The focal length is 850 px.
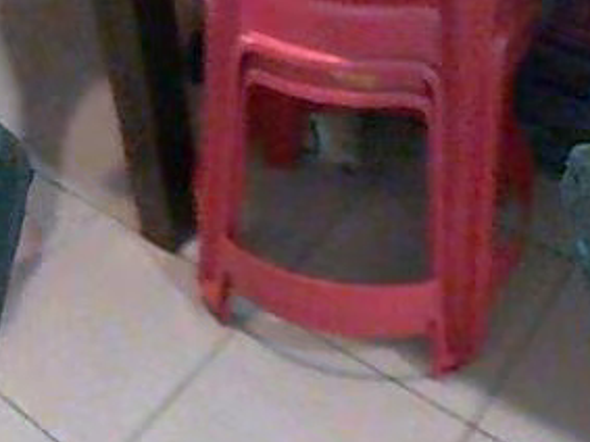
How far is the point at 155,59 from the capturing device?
87.5cm

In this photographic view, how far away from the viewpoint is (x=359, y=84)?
70.6 cm

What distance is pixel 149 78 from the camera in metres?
0.885

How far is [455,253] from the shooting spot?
83.4cm

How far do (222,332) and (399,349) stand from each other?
20.1cm

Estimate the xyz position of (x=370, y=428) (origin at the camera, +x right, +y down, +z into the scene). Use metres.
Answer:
(0.075, 0.211, 0.919)

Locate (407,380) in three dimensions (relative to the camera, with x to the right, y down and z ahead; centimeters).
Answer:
(11.9, 16.8, 95.4)

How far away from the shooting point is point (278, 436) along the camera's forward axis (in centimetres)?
91.6

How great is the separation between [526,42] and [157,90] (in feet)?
1.256

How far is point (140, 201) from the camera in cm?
104.1

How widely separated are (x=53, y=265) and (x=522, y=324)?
0.567 m

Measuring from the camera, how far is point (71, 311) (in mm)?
1018

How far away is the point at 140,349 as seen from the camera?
983 mm

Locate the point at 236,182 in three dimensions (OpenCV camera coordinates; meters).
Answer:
(-0.060, -0.041, 0.862)

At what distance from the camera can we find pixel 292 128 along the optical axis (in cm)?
114.6
